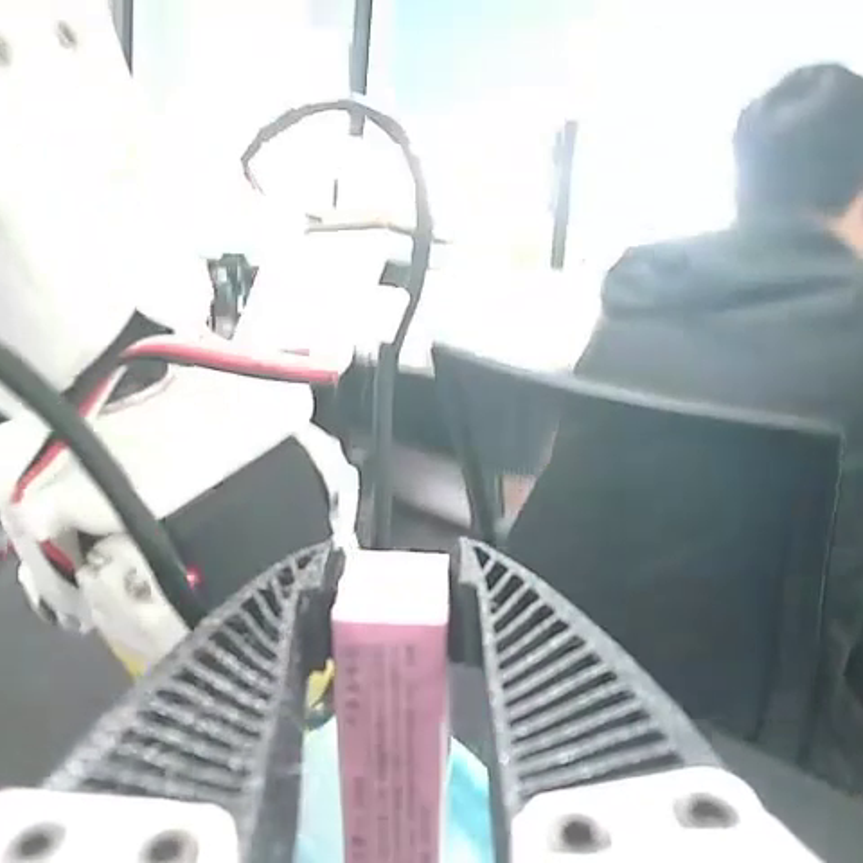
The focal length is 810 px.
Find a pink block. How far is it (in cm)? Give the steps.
Position in the image: (391, 721)
Edge pixels: (335, 706), (448, 706)
Apparent span = 448 - 335 = 113 px
True span ≈ 1.8 cm
Depth = focal length * true span / apparent span = 810 * 1.8 / 113 = 12.9 cm
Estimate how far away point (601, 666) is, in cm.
9.9
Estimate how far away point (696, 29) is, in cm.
246.9
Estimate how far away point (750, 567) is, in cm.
70.0
